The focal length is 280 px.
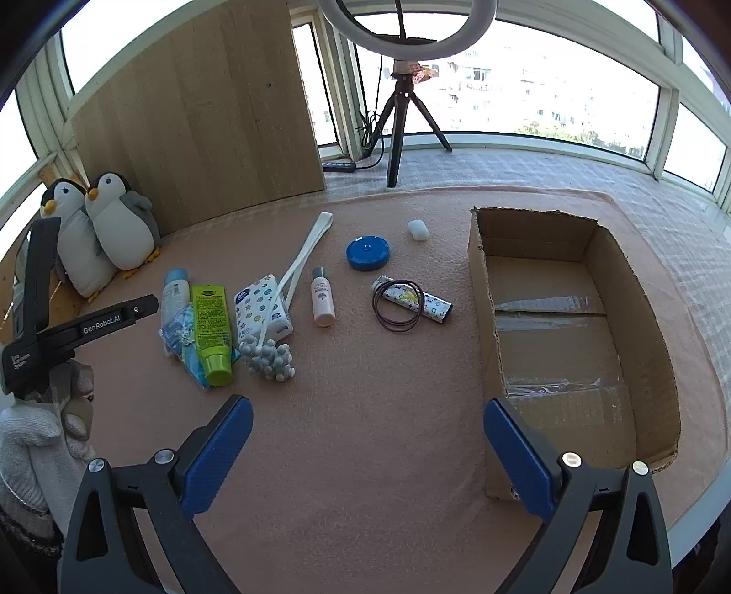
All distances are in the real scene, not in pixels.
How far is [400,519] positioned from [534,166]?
0.612 meters

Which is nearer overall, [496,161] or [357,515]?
[357,515]

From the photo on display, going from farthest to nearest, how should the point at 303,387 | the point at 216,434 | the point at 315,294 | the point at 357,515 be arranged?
the point at 315,294 → the point at 303,387 → the point at 357,515 → the point at 216,434

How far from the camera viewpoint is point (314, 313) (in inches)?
10.85

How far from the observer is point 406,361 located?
9.69 inches

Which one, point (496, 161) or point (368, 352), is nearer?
point (368, 352)

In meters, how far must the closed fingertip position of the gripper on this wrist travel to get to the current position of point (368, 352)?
0.128

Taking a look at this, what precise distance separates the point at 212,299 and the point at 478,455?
328 millimetres

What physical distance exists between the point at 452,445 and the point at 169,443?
0.280 m

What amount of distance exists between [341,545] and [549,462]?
0.590ft

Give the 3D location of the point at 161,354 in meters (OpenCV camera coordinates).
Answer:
(-0.268, 0.048, 0.294)

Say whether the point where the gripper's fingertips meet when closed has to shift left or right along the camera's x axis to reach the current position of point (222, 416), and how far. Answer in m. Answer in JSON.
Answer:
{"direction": "left", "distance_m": 0.052}

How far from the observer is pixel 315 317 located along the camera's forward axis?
271 mm

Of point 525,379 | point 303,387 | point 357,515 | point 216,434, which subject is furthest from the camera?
point 303,387

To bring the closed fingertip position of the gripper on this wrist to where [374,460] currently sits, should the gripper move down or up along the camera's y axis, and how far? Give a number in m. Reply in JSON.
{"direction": "down", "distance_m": 0.075}

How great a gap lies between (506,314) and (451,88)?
505 millimetres

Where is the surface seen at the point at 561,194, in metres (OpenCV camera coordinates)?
(0.335, -0.211, 0.366)

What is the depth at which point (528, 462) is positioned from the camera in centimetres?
6.7

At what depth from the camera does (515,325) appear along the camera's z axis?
0.242 metres

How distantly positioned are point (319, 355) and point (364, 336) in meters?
0.047

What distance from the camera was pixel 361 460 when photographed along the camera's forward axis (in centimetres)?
20.2

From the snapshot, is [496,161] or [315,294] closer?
[315,294]

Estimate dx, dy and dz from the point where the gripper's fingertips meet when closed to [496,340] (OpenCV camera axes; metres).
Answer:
(0.085, -0.021, 0.044)

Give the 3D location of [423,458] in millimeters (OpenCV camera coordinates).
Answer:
(44, 109, 196)

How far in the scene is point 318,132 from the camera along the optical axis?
509 mm

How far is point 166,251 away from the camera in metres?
0.440

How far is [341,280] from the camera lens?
31.5cm
